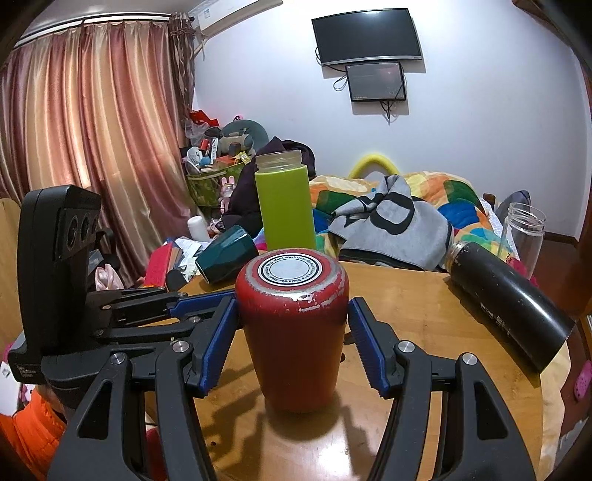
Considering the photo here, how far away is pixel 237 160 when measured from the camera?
1.718m

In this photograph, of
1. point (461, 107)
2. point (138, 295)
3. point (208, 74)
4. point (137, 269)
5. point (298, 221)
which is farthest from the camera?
point (208, 74)

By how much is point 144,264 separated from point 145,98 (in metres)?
1.416

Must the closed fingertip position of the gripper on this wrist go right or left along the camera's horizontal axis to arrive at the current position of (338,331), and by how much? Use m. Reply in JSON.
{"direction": "right", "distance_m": 0.024}

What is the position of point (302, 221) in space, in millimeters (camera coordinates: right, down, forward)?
(13, -27, 259)

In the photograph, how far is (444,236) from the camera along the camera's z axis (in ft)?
1.360

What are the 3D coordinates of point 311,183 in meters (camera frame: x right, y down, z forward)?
(0.088, -0.262, 0.948)

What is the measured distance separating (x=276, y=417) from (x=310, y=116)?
1.877 metres

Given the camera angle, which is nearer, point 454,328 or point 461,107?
point 454,328

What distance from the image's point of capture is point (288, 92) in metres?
1.564

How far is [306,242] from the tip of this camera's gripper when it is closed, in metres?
0.149

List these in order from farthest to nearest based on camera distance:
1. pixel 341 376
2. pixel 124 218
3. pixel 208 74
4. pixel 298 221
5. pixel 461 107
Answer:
pixel 208 74, pixel 124 218, pixel 461 107, pixel 298 221, pixel 341 376

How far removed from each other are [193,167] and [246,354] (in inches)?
77.70

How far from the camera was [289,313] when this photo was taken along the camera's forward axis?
0.311 ft

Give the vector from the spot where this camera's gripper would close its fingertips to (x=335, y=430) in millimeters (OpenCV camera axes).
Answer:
(34, 109, 4)

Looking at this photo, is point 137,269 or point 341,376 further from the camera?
point 137,269

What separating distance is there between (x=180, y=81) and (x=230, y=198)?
1570mm

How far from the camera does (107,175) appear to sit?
123.6 cm

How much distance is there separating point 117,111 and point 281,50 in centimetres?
140.6

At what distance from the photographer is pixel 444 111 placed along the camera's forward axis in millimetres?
1127

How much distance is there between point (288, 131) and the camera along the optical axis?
1753mm

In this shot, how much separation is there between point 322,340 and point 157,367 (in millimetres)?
76

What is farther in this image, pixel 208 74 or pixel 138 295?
pixel 208 74

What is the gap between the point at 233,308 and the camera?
0.109m

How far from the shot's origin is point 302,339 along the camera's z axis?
3.96 inches

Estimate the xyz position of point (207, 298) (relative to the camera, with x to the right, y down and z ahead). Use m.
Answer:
(-0.062, 0.039, 0.160)

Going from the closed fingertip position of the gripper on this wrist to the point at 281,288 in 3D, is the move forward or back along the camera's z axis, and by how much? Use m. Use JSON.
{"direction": "back", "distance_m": 0.028}
